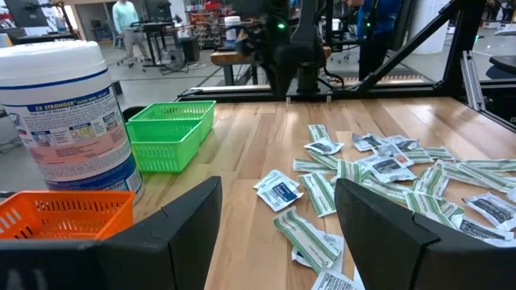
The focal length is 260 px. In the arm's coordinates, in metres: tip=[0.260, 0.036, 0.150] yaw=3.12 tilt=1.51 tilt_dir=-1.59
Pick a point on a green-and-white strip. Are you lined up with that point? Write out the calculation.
Green-and-white strip: pixel (298, 229)
Spot straight below the gripper: below the image
Offset right in the image ~ 0.024 m
Offset up in the image ~ 0.150 m
Image right, in the arm's axes = (cos(yaw), sin(yaw)) = (cos(3.12), sin(3.12)) = (-1.000, 0.022)
Image up, in the arm's axes = (-sin(yaw), cos(yaw)) = (-0.022, -1.000)
Move = offset right * image right + offset up * image up = 0.024 * (-1.000, 0.022) + 0.150 * (-0.022, -1.000) = (-0.027, -0.149) m
New position = tip + move = (0.260, 0.036) + (-0.027, -0.149) = (0.233, -0.113) m
Length of the move = sqrt((-0.027)**2 + (-0.149)**2) = 0.151 m
Lined up (within 0.02 m)? 0.151 >= 0.02, so no
